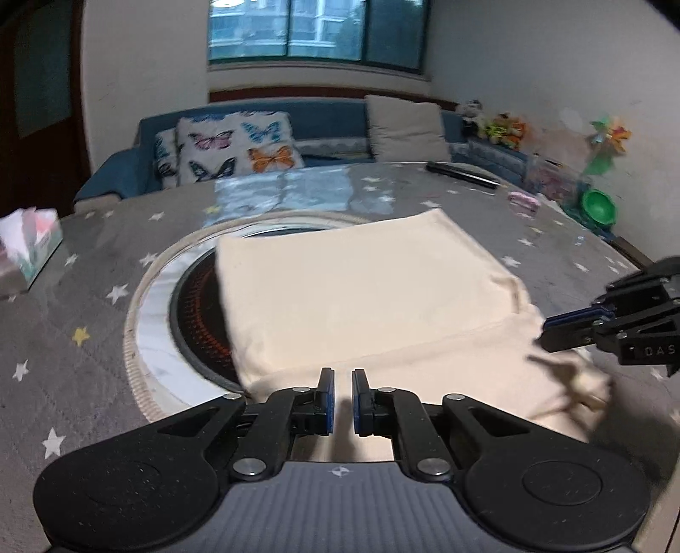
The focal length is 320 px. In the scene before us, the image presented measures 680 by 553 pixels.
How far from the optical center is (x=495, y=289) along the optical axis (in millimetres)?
287

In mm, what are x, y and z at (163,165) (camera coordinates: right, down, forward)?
(-900, -668, 1311)

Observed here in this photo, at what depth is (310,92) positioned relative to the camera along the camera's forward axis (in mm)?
1872

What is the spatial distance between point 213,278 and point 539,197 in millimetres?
1758

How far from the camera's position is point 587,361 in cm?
20.6

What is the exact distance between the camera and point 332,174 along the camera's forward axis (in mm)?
541

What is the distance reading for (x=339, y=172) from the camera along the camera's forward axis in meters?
0.549

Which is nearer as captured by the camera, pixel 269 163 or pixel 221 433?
pixel 221 433

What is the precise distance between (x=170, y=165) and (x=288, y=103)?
29.90 inches

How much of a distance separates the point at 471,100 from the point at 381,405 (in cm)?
278.0

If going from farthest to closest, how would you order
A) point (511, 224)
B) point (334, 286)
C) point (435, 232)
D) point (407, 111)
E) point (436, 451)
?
1. point (407, 111)
2. point (511, 224)
3. point (435, 232)
4. point (334, 286)
5. point (436, 451)

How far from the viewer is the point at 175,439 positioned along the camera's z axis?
63 millimetres

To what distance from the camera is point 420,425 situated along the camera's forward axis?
0.080 m

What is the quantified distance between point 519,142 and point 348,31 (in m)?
1.711

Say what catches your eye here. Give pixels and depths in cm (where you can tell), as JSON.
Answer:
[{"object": "black remote", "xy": [463, 175], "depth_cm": 60.0}, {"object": "tissue box", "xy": [30, 247]}, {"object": "butterfly cushion", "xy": [238, 149], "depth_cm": 129.7}, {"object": "cream garment", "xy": [361, 289], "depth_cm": 28.0}, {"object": "green bowl", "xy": [599, 209], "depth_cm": 138.7}, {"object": "grey star-patterned table", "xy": [64, 340]}]

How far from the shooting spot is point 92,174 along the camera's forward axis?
4.446 feet

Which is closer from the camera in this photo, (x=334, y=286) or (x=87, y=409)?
(x=87, y=409)

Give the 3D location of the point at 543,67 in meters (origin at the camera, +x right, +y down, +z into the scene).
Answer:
(1.399, -1.603, 1.415)
